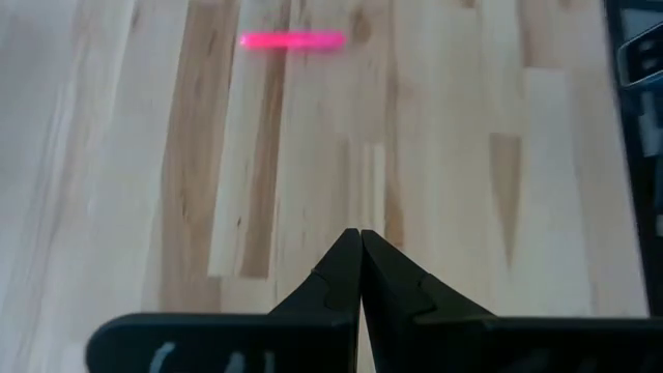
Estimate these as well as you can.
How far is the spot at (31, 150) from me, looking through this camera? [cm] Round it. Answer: Approx. 25 cm
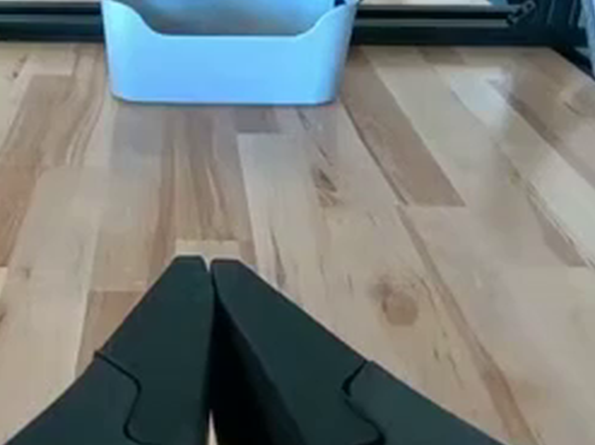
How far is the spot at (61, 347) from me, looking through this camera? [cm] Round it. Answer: Approx. 35 cm
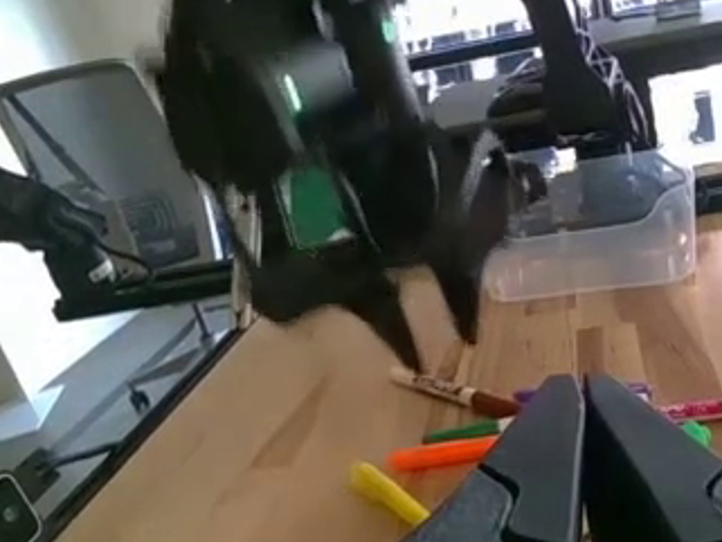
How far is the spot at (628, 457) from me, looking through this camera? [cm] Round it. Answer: Approx. 7 cm
